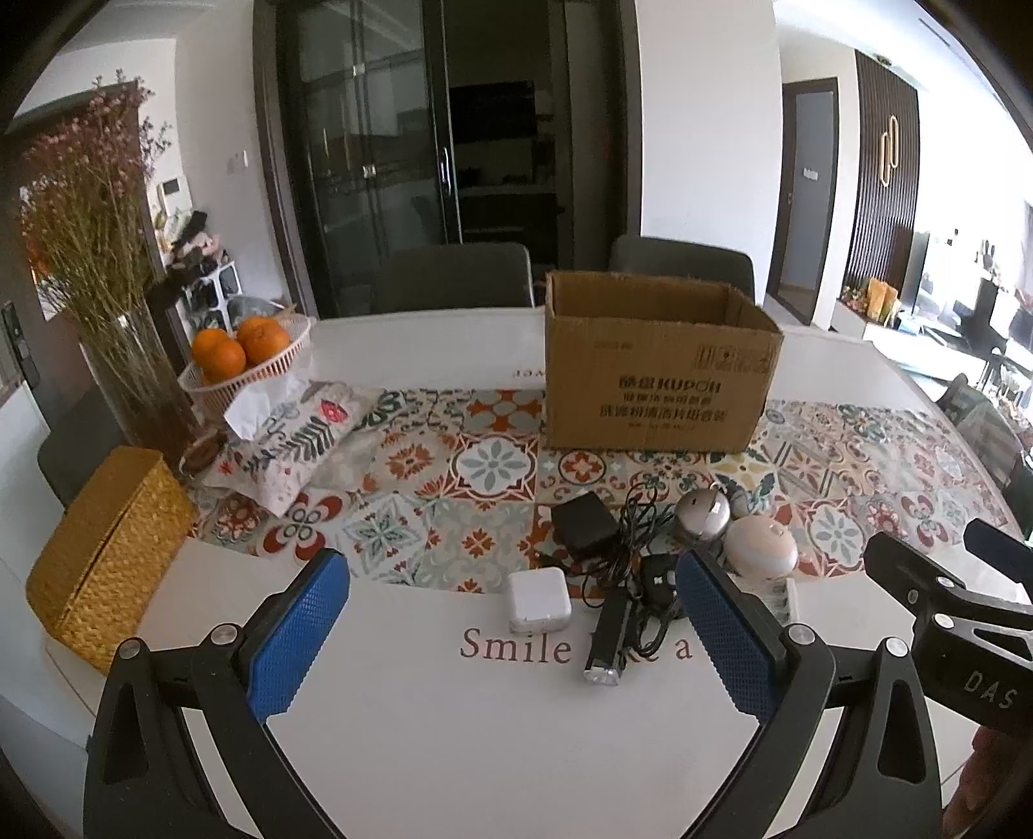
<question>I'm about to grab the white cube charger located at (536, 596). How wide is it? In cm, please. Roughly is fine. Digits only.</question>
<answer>4</answer>
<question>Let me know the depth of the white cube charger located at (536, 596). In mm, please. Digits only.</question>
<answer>266</answer>
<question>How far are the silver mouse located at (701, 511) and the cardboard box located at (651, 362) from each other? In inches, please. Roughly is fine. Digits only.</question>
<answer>5</answer>
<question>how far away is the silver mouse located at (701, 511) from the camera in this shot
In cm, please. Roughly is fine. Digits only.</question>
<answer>31</answer>
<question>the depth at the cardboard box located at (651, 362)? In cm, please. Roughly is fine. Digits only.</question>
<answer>33</answer>
